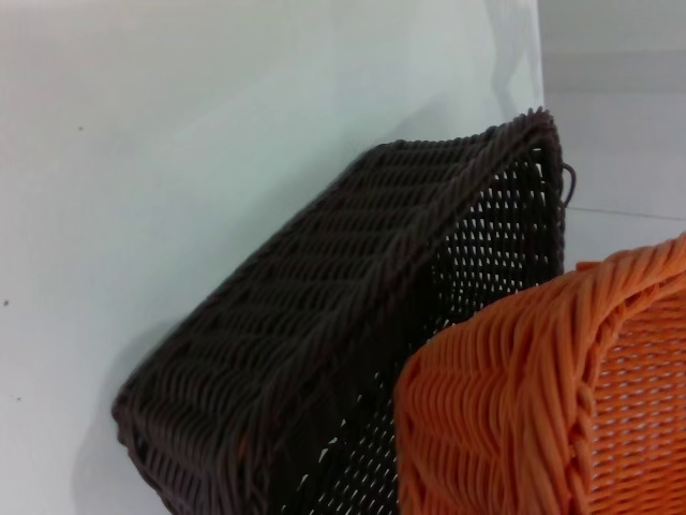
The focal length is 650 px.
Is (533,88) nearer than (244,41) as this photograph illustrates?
No

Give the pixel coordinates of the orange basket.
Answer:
(536, 408)

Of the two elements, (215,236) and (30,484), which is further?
(215,236)

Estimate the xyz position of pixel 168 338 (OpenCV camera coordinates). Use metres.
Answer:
(-0.081, 0.035, 0.289)

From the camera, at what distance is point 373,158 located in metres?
0.379

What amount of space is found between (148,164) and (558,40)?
0.620 meters

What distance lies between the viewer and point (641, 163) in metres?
0.754

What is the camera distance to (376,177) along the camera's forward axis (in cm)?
34.9

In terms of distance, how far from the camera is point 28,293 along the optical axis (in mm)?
239

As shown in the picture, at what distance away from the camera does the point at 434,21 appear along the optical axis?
17.18 inches

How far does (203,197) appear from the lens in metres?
0.298

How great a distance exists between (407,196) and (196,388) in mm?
131

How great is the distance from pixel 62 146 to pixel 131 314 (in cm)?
7.5

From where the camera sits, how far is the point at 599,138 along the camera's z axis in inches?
30.59

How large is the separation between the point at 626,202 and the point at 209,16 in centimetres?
61.4

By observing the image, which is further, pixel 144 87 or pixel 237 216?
pixel 237 216

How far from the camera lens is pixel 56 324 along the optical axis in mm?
250

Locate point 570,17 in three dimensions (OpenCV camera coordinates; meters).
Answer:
(0.249, -0.273, 0.741)
